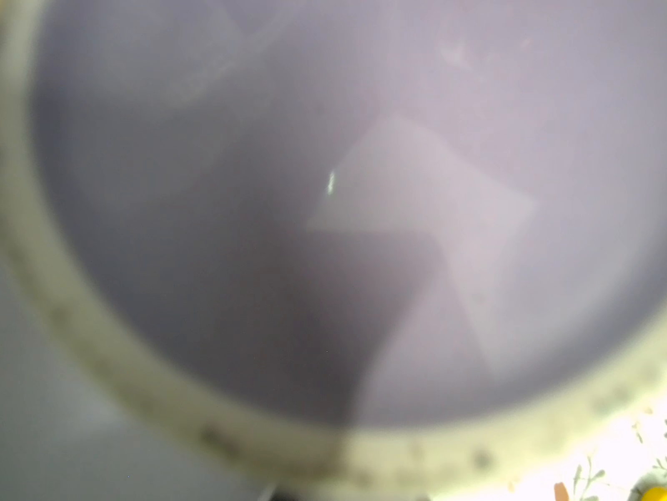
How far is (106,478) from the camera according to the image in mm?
96

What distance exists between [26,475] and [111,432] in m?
0.025

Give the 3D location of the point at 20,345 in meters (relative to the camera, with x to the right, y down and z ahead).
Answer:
(-0.104, 0.030, 0.099)

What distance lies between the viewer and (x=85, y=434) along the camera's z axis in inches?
3.84

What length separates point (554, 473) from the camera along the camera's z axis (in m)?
0.119

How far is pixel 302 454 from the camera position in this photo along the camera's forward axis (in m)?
0.096

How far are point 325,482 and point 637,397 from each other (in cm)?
14.9

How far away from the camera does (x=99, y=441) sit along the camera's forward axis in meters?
0.098

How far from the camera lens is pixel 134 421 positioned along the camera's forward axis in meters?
0.099

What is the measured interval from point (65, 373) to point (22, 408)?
14 millimetres

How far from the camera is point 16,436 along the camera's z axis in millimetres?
95

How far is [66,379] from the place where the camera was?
9.9 centimetres

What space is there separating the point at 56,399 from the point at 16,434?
0.044 feet

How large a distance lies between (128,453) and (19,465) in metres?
0.031

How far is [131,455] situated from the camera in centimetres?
9.8

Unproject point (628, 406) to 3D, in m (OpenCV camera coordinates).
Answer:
(0.136, 0.067, 0.122)

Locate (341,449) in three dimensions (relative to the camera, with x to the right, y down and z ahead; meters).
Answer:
(0.003, 0.066, 0.099)
